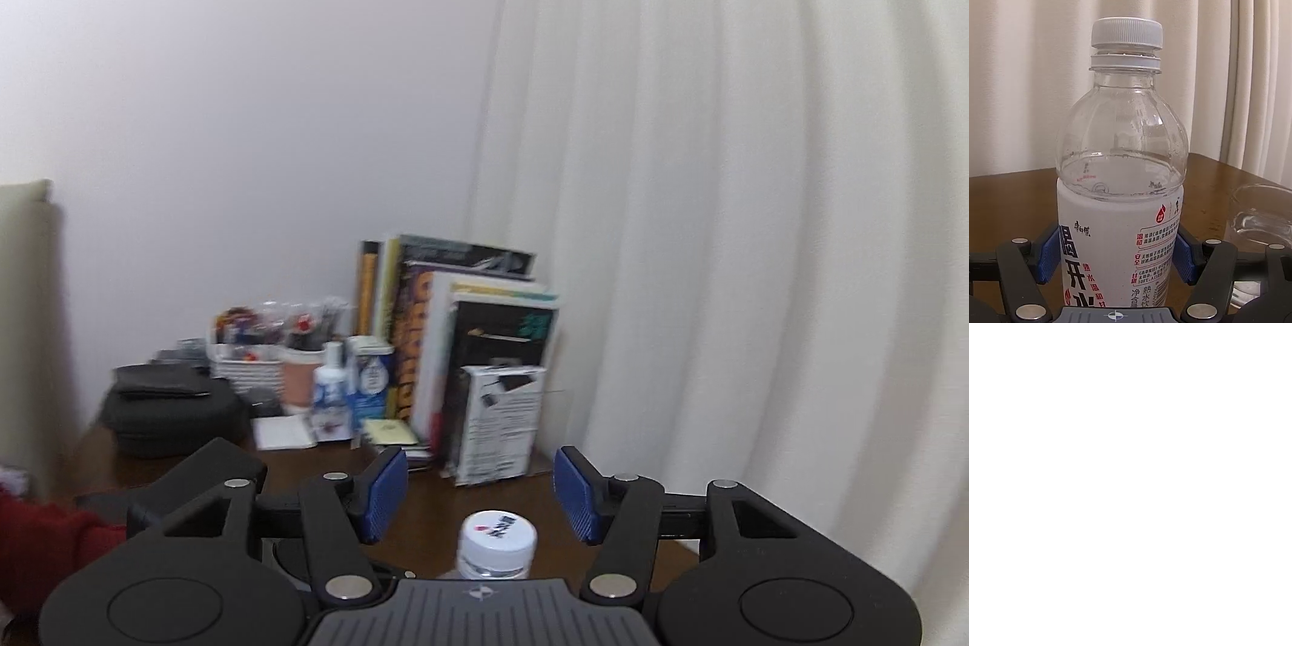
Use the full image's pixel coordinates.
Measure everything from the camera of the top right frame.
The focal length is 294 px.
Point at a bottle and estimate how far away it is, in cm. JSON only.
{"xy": [1120, 177], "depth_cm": 10.9}
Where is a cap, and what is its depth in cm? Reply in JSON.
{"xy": [1127, 32], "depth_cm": 10.5}
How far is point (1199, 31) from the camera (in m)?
0.65
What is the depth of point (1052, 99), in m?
0.51
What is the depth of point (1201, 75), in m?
0.68
